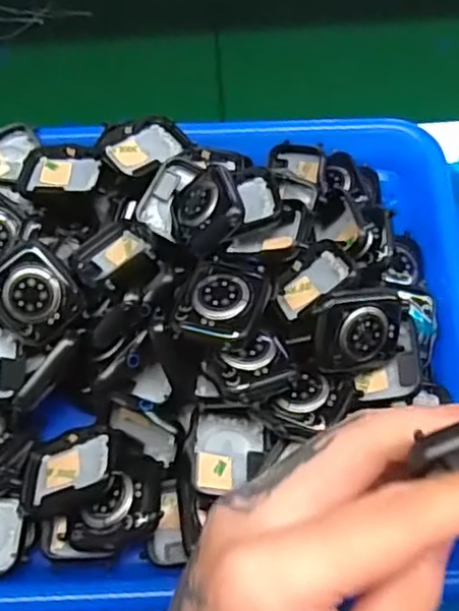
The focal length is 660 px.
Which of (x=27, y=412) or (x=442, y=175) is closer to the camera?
(x=27, y=412)

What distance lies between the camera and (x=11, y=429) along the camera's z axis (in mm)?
295

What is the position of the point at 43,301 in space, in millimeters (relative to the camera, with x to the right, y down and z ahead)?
(-84, -3, 306)

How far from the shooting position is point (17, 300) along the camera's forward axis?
0.999ft

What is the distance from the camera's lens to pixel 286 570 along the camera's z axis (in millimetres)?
168

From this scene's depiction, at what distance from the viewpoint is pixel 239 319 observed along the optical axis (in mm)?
286

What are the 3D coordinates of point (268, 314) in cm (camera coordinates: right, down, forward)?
(1.8, 0.4, 30.6)

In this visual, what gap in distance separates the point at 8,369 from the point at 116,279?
0.225ft

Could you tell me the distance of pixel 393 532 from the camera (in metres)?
0.172

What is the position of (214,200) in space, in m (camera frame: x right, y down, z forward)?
(-0.007, -0.050, 0.309)

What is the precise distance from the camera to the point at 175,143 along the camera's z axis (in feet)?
1.174

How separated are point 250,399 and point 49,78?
44.1cm

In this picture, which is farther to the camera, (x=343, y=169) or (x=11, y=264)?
(x=343, y=169)

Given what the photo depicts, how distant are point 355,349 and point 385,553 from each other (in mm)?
127

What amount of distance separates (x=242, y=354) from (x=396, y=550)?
126 mm

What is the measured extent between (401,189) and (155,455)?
0.199 meters

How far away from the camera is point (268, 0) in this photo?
1019 mm

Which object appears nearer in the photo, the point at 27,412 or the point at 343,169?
the point at 27,412

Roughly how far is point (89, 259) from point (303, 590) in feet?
0.665

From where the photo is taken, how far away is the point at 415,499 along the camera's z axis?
17.5 cm

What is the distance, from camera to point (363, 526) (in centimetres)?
17.2
